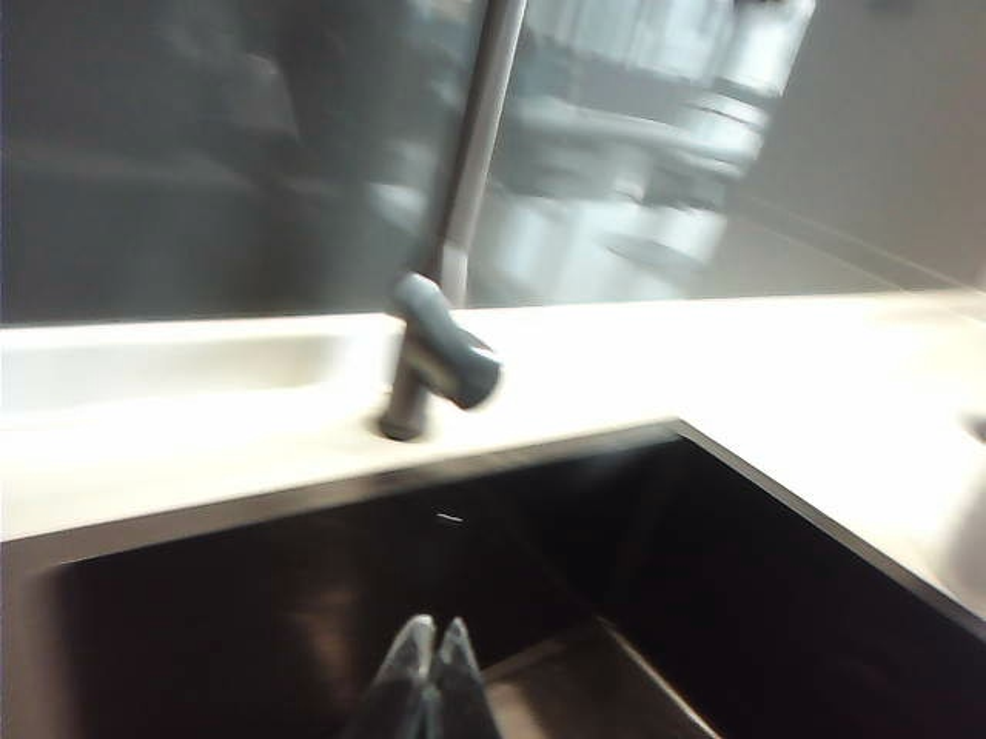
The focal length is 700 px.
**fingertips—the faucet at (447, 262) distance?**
Around 0.372 meters, I'd say.

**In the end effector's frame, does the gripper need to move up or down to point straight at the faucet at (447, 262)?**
The gripper should go down.

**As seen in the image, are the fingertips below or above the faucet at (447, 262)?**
In the image, the fingertips are below the faucet at (447, 262).

